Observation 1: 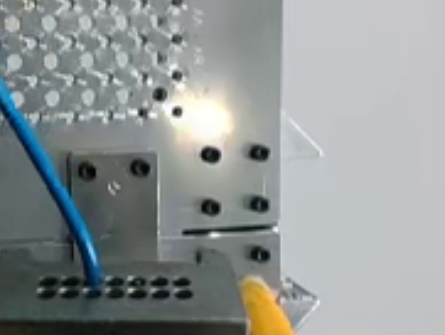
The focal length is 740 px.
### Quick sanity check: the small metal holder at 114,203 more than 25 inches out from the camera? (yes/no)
No.

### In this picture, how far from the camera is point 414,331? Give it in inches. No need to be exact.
19

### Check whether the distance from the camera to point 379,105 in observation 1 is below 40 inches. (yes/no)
Yes.

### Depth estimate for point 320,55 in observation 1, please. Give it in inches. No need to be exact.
18

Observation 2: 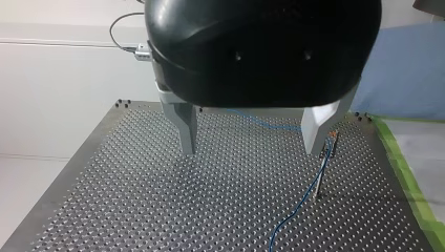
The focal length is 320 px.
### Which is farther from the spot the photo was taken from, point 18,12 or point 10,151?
point 10,151

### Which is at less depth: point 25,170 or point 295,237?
point 295,237

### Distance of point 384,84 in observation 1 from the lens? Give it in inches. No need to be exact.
18

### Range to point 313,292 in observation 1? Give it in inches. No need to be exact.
19

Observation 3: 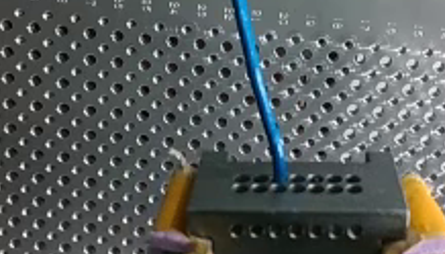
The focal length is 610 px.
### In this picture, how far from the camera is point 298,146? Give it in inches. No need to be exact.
19

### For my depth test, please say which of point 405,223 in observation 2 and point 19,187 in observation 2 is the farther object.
point 19,187 in observation 2

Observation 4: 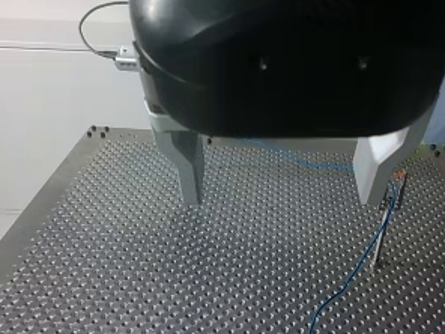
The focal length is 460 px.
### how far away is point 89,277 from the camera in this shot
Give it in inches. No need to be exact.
27

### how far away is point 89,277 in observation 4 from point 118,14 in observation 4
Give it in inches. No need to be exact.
46

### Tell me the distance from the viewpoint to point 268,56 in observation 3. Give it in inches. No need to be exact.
18

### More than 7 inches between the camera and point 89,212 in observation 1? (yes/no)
Yes.

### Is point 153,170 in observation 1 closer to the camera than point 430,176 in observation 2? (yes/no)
Yes.

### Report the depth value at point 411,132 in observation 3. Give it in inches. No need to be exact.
18

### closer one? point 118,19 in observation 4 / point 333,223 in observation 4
point 333,223 in observation 4

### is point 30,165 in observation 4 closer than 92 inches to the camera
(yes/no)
Yes.

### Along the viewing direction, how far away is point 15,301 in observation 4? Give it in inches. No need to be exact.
25

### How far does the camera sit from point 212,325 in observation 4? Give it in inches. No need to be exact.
24

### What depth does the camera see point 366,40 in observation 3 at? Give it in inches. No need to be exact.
17

